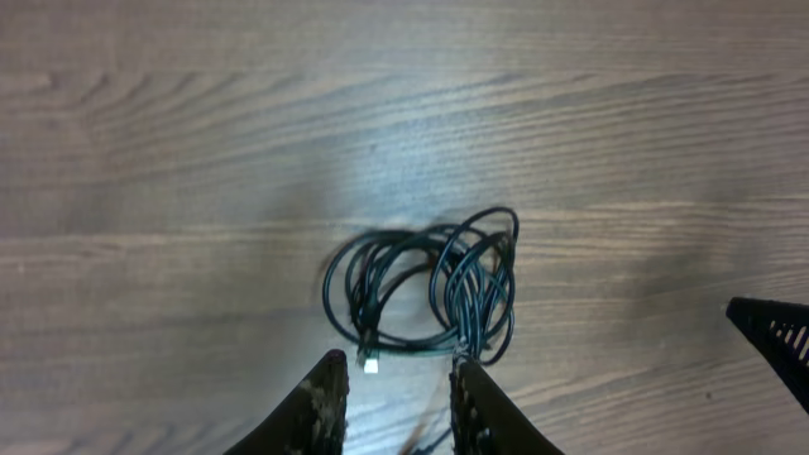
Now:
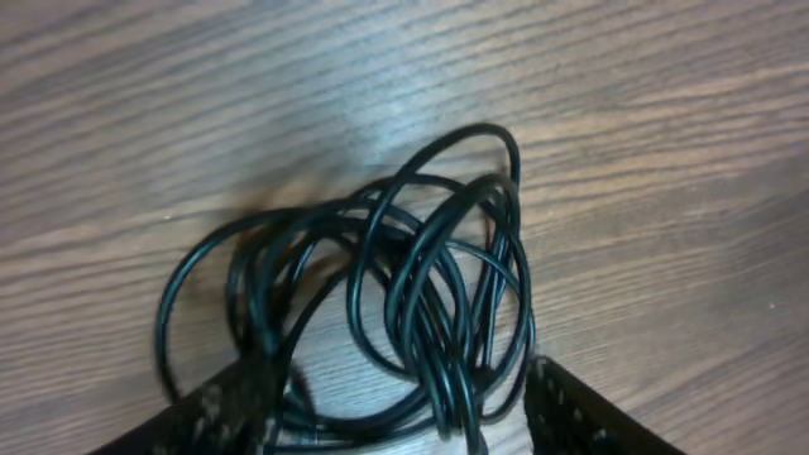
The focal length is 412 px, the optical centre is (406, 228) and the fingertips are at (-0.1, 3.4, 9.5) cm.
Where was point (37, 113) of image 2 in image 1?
[279, 161]
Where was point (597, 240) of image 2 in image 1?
[556, 282]
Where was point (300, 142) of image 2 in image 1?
[404, 197]
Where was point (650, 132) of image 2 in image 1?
[595, 225]
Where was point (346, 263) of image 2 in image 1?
[418, 266]
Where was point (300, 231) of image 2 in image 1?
[400, 243]
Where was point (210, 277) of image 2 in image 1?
[343, 261]
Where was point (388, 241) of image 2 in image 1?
[452, 254]
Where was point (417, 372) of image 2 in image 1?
[455, 321]
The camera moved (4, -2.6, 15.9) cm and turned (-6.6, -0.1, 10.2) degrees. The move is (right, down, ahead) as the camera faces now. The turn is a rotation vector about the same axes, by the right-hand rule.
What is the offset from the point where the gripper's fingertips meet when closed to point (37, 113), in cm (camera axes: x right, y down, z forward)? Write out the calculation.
Same point in image 1: (279, 161)
Lens distortion: small
Corrected for the turn = (279, 161) rotated by (6.6, 0.1, -10.2) degrees = (263, 136)
Parallax in x = 263 − 37 = 226 px
Pixels from centre = 263 − 406 = -143 px
Depth = (focal length × move right − pixels from centre × move ahead) ÷ parallax = (412 × 4 − (-143) × 15.9) ÷ 226 = (1648 − (-2273.7)) ÷ 226 = 3921.7 ÷ 226 = 17.4 cm
Right of the camera ≈ -15.8 cm
Down from the camera ≈ -4.9 cm
Offset = (right, down, depth) − fingertips = (-15.8, -4.9, 17.4) − (-0.1, 3.4, 9.5) = (-15.7, -8.3, 7.9) cm
Between the fingers? no
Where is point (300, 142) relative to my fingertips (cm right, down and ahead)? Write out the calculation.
Same point in image 1: (404, 197)
Lens distortion: small
Corrected for the turn = (404, 197) rotated by (6.6, 0.1, -10.2) degrees = (395, 150)
Parallax in x = 395 − 300 = 95 px
Pixels from centre = 395 − 406 = -11 px
Depth = (focal length × move right − pixels from centre × move ahead) ÷ parallax = (412 × 4 − (-11) × 15.9) ÷ 95 = (1648 − (-174.9)) ÷ 95 = 1822.9 ÷ 95 = 19.2 cm
Right of the camera = (x − centre x) × depth ÷ focal length = (300 − 406) × 19.2 ÷ 412 = -4.9 cm
Down from the camera = (y − centre y) × depth ÷ focal length = (142 − 228) × 19.2 ÷ 412 = -4.0 cm
Offset = (right, down, depth) − fingertips = (-4.9, -4.0, 19.2) − (-0.1, 3.4, 9.5) = (-4.8, -7.4, 9.7) cm
Between the fingers? no
